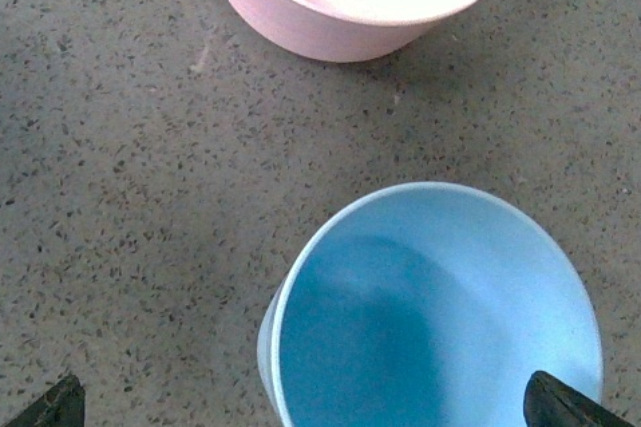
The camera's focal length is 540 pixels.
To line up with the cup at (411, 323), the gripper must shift right.
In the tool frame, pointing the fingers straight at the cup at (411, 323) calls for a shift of 4.5 centimetres right and 4.1 centimetres down.
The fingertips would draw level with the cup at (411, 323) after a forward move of 7.7 centimetres.
